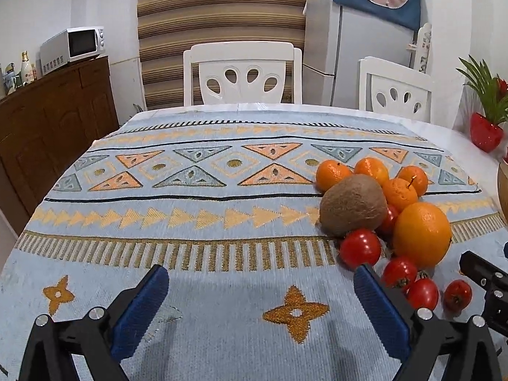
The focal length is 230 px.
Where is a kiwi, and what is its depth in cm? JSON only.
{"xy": [351, 205], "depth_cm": 16.5}
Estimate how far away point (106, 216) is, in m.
0.200
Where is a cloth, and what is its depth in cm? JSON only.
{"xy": [213, 197], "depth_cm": 23.1}
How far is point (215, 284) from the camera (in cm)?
15.5
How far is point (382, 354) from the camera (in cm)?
11.0
